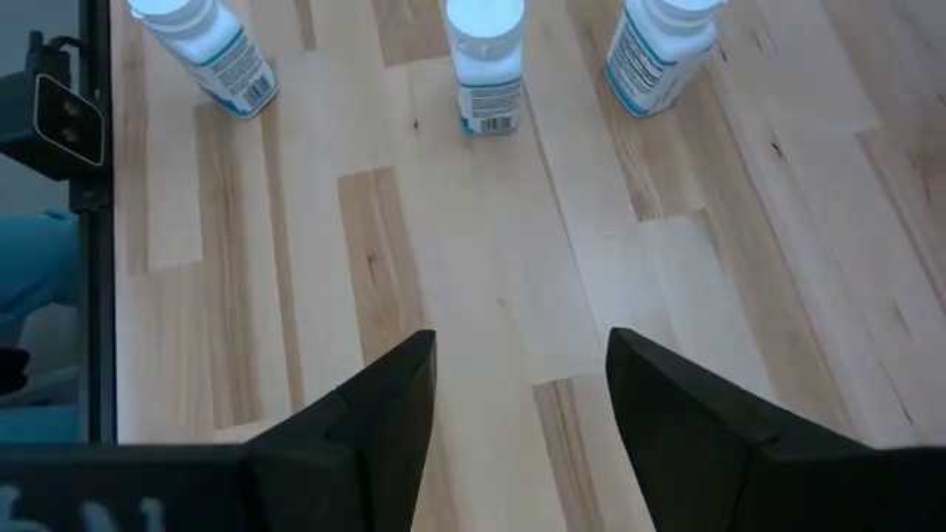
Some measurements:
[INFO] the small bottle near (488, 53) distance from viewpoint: 24 cm
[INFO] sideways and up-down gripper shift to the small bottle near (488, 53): 1 cm to the left and 7 cm up
